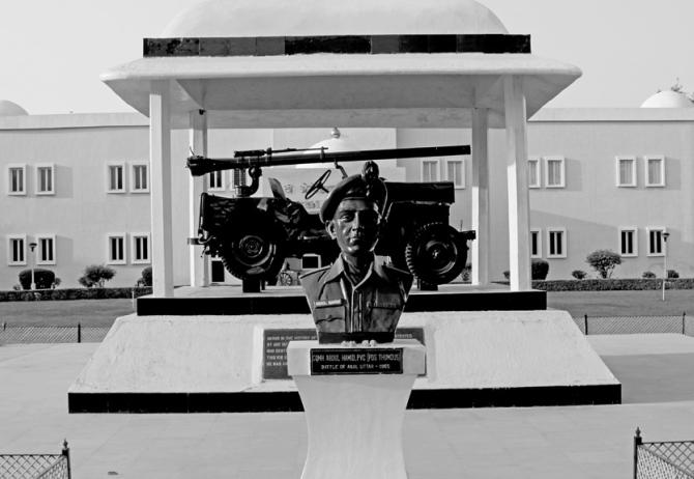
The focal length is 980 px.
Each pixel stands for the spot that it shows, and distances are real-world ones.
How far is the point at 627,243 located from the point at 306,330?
36.5 meters

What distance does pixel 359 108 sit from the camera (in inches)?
703

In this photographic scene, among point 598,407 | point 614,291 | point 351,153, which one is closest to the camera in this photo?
point 598,407

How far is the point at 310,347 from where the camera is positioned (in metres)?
8.14

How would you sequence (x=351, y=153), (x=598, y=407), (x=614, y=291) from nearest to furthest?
1. (x=598, y=407)
2. (x=351, y=153)
3. (x=614, y=291)

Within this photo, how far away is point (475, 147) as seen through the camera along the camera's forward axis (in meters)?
17.7

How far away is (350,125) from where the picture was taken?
751 inches

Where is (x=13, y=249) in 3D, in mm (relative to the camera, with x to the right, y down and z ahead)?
(-15628, 462, 46031)

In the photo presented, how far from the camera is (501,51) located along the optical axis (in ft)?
47.2

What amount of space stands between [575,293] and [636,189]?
977cm

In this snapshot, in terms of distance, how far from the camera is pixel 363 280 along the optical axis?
8516 mm

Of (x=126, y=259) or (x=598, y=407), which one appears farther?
(x=126, y=259)

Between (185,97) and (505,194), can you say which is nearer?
(185,97)

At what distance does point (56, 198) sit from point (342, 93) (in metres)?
32.6

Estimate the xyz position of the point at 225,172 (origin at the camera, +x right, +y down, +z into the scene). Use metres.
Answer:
(-5.59, -3.07, 45.03)

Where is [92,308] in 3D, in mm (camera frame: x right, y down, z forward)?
(-9309, 2522, 35906)

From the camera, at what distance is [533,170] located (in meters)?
46.8

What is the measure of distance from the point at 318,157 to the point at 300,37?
2378mm

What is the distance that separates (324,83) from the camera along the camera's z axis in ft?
50.8

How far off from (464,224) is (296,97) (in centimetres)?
2817

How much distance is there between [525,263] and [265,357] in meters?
4.05

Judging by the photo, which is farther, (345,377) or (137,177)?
(137,177)

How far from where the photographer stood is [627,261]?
153 feet
